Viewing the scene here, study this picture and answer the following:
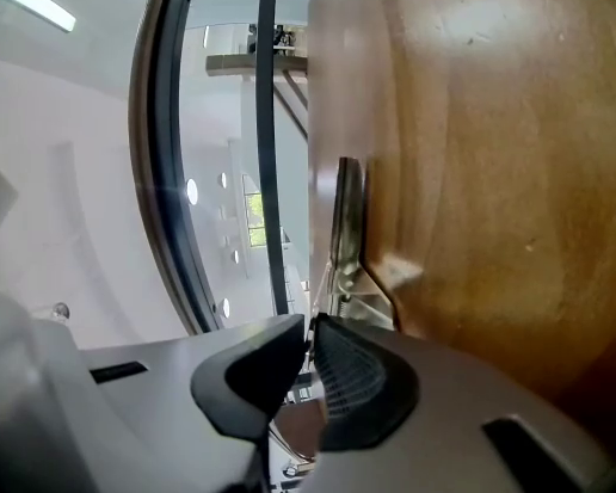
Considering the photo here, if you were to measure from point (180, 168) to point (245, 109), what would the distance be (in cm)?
161.2

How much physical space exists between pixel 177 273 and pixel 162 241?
0.237 feet

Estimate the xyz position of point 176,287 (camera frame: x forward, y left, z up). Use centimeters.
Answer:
(32.7, 27.2, -8.8)

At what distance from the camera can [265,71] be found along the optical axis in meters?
0.230

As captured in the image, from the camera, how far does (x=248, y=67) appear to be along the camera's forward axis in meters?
1.070

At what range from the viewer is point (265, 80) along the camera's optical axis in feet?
0.787

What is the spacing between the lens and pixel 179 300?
340 millimetres

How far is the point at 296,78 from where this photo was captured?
1277 mm

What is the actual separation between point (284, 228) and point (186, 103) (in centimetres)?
231.5

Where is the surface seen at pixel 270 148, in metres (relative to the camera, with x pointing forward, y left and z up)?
(0.301, 0.071, 0.180)

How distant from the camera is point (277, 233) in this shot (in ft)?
1.232

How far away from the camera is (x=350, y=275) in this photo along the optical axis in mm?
128

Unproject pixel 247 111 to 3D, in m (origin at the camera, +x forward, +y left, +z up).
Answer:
(1.375, 0.579, 1.248)

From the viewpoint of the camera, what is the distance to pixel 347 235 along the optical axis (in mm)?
122

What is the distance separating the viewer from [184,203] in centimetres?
30.3
